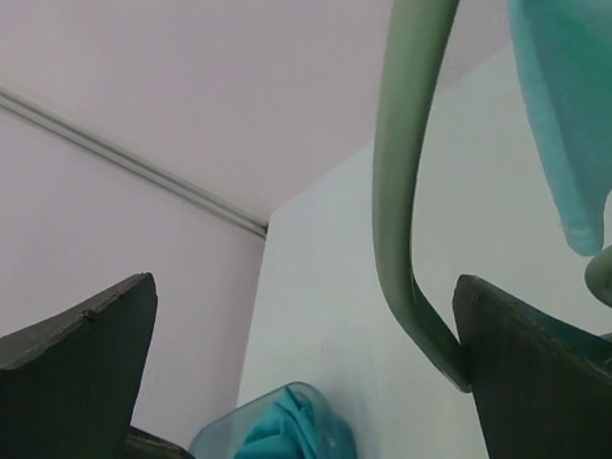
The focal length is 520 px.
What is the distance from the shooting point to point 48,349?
9.4cm

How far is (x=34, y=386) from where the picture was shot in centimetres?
8.5

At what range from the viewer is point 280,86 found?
885 millimetres

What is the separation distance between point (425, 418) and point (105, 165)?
0.795 metres

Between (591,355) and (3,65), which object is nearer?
(591,355)

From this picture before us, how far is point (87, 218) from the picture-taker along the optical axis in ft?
3.227

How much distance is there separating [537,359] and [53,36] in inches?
37.50

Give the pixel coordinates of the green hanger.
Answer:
(412, 112)

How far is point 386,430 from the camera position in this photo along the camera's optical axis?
0.634 m

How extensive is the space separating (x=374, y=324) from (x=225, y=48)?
0.495 m

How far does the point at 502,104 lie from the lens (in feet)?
2.372

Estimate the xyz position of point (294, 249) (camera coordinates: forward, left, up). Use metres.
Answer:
(1.033, 0.023, -0.040)

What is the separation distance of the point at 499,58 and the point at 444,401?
0.511 meters

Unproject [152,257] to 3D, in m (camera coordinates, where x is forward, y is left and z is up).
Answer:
(1.035, 0.308, -0.056)

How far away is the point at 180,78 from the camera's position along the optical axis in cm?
89.6

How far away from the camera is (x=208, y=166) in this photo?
1079 millimetres

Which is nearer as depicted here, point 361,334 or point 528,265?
point 528,265

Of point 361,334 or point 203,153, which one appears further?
point 203,153
